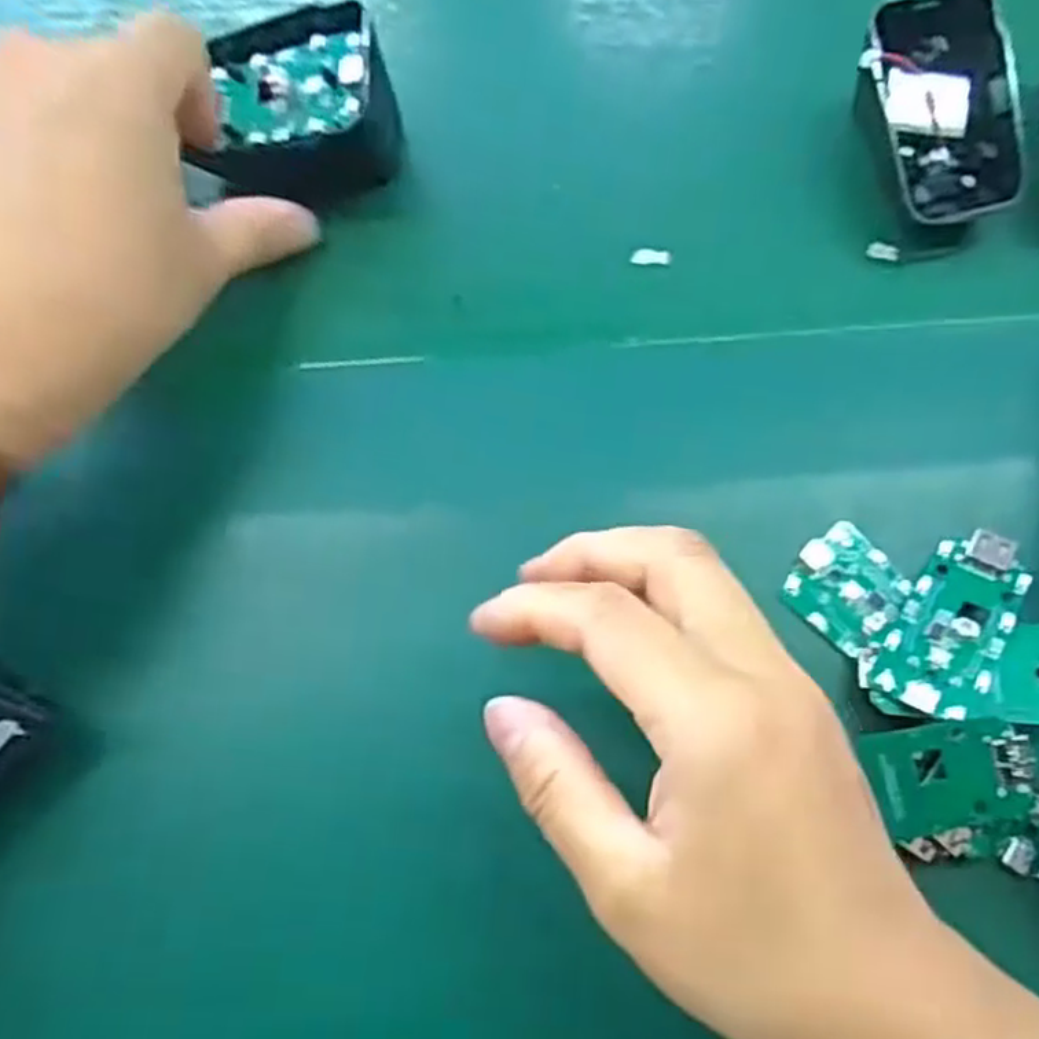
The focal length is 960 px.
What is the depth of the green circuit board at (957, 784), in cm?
27.6
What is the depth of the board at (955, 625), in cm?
28.7
